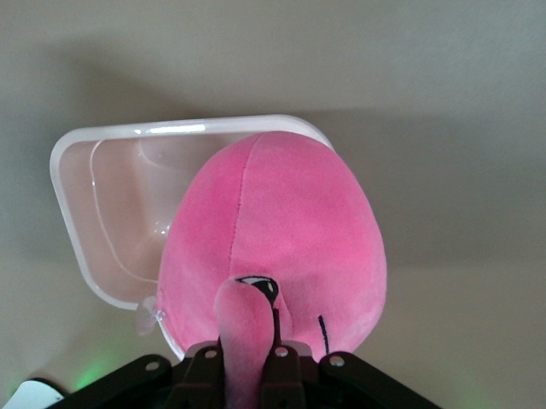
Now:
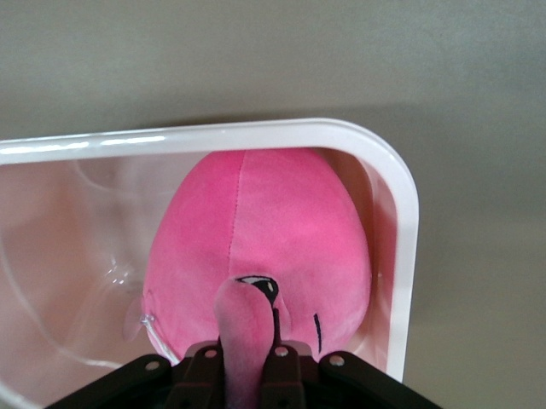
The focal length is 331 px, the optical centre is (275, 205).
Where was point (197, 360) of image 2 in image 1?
on the gripper
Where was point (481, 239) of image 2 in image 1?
[427, 210]
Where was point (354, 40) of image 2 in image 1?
[325, 65]
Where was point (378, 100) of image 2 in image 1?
[344, 106]
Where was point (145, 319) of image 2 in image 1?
moved
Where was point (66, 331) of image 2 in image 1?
[129, 260]
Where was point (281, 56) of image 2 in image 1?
[277, 76]
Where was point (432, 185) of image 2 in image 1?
[386, 167]
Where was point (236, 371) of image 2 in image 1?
on the gripper
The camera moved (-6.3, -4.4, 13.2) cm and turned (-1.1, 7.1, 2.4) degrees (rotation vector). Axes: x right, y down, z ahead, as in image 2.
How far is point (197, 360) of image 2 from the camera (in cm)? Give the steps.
Match in image 1: it moves with the camera, so can't triangulate
Depth by eye ≈ 11.3 cm
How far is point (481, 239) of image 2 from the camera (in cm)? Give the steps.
Match in image 1: (427, 210)
Lens distortion: small
Corrected for the turn = (427, 210) rotated by (1.1, -7.1, -2.4) degrees = (380, 198)
Parallax in x = 380 - 481 = -101 px
Pixels from centre = 380 - 275 = 105 px
Depth = (focal length * move right - pixels from centre * move ahead) / parallax = (331 * (-6.3) - 105 * 13.2) / (-101) = (-2085.3 - 1386) / (-101) = -3471.3 / (-101) = 34.4 cm
